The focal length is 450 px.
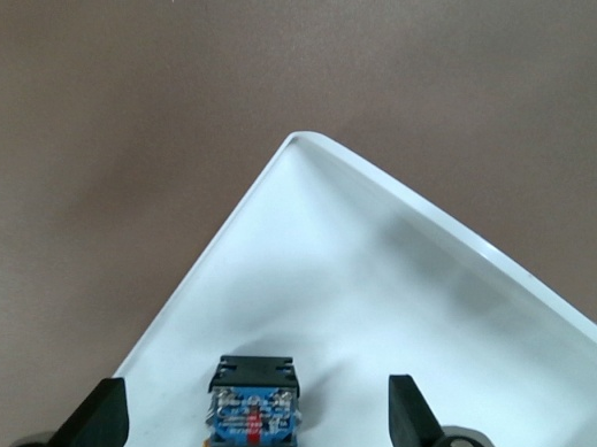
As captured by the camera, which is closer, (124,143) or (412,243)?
(412,243)

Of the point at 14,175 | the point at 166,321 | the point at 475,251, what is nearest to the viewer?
the point at 475,251

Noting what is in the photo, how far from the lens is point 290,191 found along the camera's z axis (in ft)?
0.621

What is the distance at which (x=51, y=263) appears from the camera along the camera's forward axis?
0.257 metres

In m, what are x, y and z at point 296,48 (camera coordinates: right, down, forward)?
(-0.001, -0.099, 0.252)

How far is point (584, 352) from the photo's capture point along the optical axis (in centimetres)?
22.0

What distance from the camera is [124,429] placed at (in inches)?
5.73

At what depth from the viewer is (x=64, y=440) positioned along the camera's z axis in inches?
4.42

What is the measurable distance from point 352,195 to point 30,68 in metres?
0.193

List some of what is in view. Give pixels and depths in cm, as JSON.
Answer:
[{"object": "button", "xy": [253, 416], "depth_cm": 16.8}]

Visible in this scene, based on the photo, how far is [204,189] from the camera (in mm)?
258

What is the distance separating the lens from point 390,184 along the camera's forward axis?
0.176m

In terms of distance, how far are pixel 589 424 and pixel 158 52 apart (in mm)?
299

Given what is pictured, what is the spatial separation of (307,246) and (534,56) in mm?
186

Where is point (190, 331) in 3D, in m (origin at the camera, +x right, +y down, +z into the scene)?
(-0.048, 0.048, 0.196)

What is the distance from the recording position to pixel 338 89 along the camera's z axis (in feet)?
0.843

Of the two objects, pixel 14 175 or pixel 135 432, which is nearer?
pixel 135 432

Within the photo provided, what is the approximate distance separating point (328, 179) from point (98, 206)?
0.144 meters
